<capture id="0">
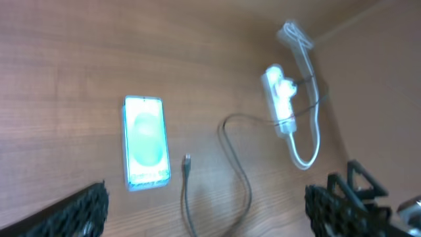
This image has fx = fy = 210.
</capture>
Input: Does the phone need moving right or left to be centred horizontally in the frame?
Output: right
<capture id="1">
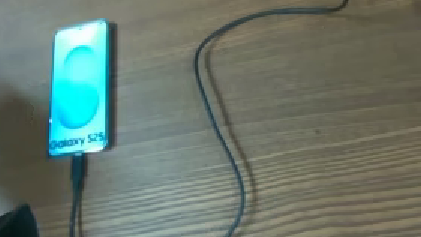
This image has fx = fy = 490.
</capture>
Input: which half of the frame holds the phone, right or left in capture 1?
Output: left
